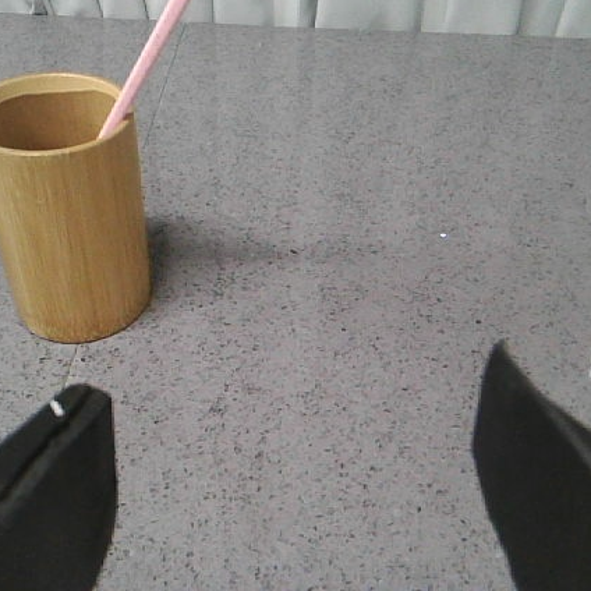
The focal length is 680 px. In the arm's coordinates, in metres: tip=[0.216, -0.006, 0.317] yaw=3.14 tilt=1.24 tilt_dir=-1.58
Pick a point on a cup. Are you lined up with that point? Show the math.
Cup: at (60, 186)
Spot straight below the gripper: below the image
Error right in the image ≈ -0.106 m
Error up in the image ≈ 0.200 m
Image right, in the arm's axes = (cos(yaw), sin(yaw)) = (cos(3.14), sin(3.14)) = (-1.000, 0.002)
Image up, in the arm's axes = (-sin(yaw), cos(yaw)) = (-0.002, -1.000)
Move = error right × image right + error up × image up = -0.106 × (-1.000, 0.002) + 0.200 × (-0.002, -1.000) = (0.106, -0.200) m
New position = tip + move = (0.216, -0.006) + (0.106, -0.200) = (0.322, -0.206) m
Length of the move = √(0.106² + (-0.200)²) = 0.226 m
Lined up (within 0.02 m)? 0.226 ≥ 0.02, so no
